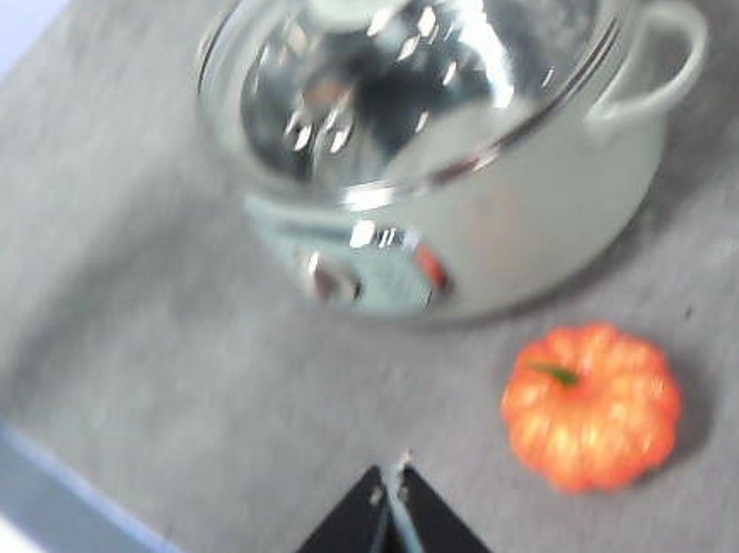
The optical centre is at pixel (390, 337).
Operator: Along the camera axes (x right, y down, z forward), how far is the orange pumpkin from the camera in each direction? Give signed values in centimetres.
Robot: (9.3, 2.9, 35.5)
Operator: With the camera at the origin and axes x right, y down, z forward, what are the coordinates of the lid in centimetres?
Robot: (-0.5, -18.5, 51.1)
